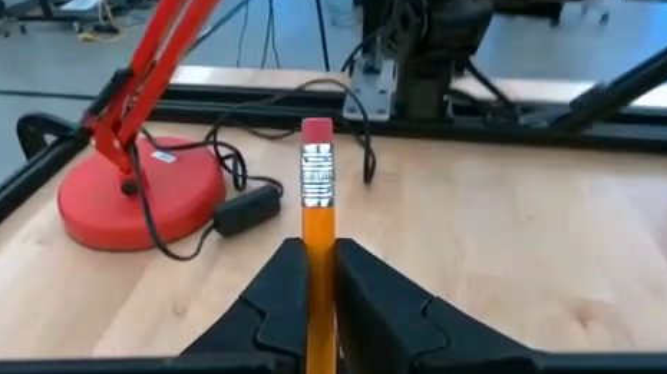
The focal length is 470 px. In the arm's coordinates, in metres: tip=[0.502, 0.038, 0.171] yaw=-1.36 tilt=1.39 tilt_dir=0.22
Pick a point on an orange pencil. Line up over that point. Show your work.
Orange pencil: pixel (317, 156)
Going straight down, the gripper lands at: (317, 254)
Error right in the image ≈ 0.000 m
Error up in the image ≈ 0.007 m
Image right, in the arm's axes = (cos(yaw), sin(yaw)) = (cos(-1.36), sin(-1.36)) = (0.209, -0.978)
Image up, in the arm's axes = (-sin(yaw), cos(yaw)) = (0.978, 0.209)
Move = error right · image right + error up · image up = 0.000 · (0.209, -0.978) + 0.007 · (0.978, 0.209) = (0.007, 0.001) m
Goal = tip + move = (0.502, 0.038) + (0.007, 0.001) = (0.509, 0.039) m
Distance to move = √(0.007² + 0.001²) = 0.007 m
Lined up before moving (within 0.02 m)? 0.007 < 0.02, so yes
